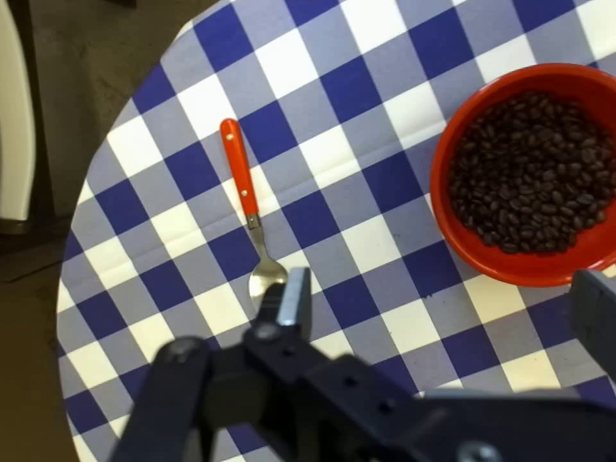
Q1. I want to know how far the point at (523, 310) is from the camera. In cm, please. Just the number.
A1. 40.6

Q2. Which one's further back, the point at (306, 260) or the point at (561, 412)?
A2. point at (306, 260)

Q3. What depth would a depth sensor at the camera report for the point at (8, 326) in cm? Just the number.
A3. 106.7

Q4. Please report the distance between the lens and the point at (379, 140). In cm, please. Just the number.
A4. 40.0

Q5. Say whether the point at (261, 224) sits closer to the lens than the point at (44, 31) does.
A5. yes

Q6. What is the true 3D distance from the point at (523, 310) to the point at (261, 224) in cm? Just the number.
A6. 25.0

